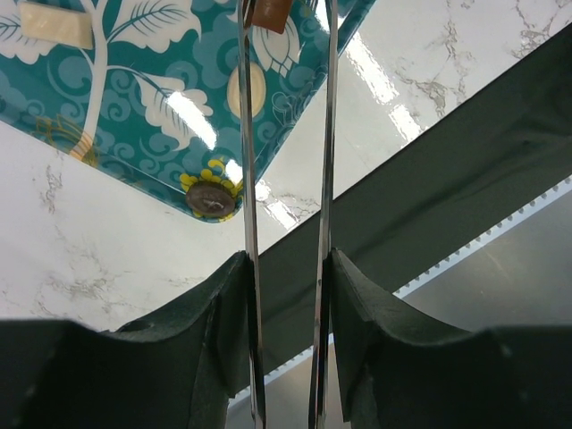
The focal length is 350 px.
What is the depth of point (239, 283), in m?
0.114
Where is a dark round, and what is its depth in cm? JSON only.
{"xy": [211, 200], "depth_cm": 26.1}
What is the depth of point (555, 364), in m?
0.032
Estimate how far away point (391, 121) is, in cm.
26.7
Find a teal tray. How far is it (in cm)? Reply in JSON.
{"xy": [136, 106], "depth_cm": 24.3}
